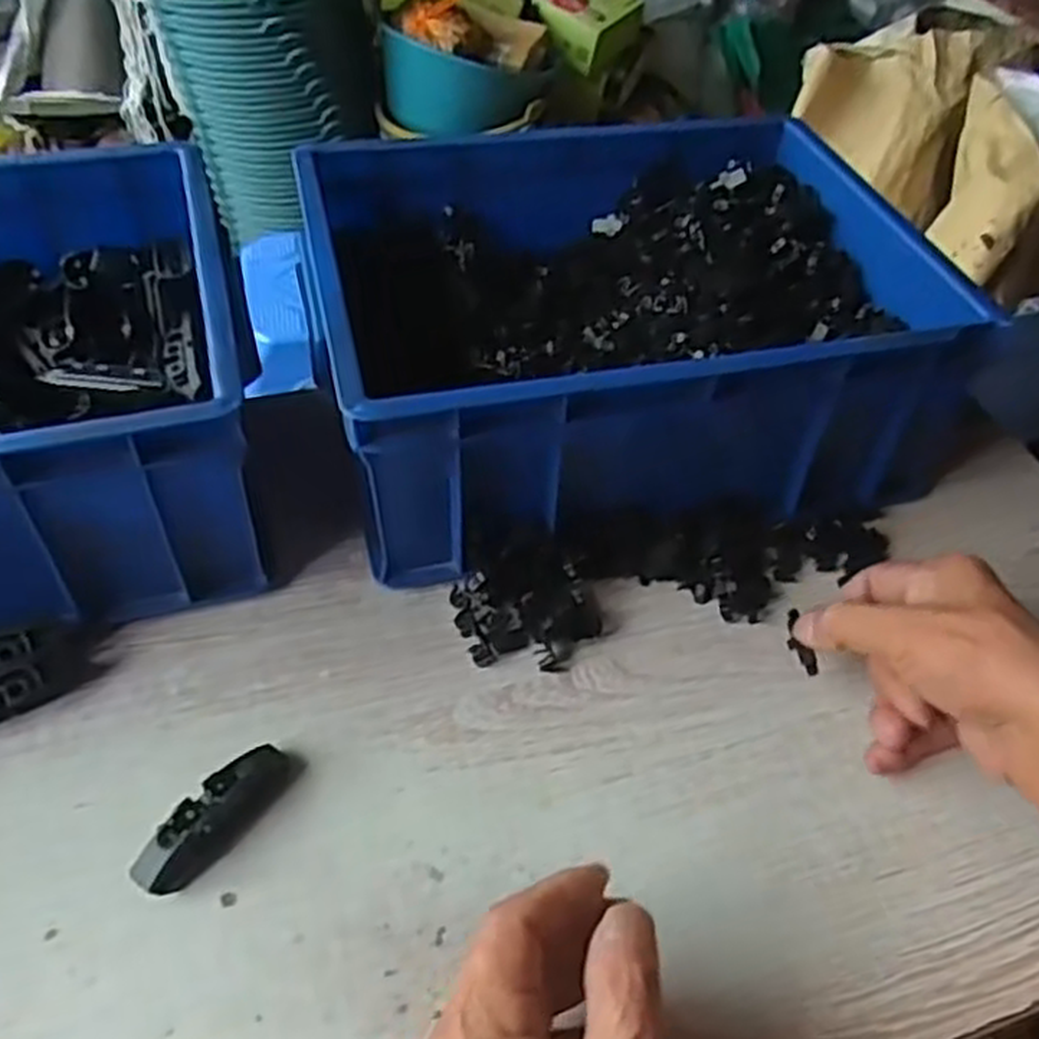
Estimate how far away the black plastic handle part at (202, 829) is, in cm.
38.9
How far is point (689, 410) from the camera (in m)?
0.498
